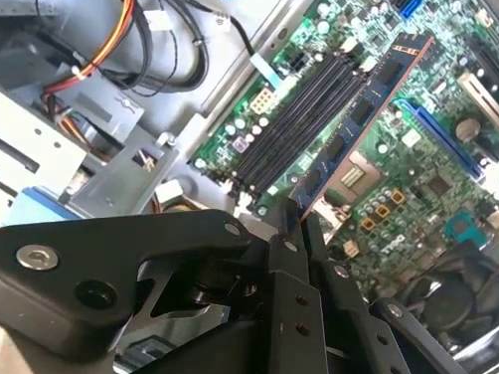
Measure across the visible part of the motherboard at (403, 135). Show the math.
Physical size ≈ 23.5 cm
Edges: (287, 42), (498, 211)
Size in the image = √((498 − 287)² + (211 − 42)²) = 270 px
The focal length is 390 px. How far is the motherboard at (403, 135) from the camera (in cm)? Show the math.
Distance from the camera = focal length × physical size ÷ size in the image = 390 × 23.5 ÷ 270 = 33.9 cm
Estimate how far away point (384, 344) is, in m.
0.088
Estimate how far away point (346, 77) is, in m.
0.310
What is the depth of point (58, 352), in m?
0.065
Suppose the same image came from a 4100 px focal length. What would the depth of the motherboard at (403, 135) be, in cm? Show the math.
Distance from the camera = focal length × physical size ÷ size in the image = 4100 × 23.5 ÷ 270 = 356.9 cm
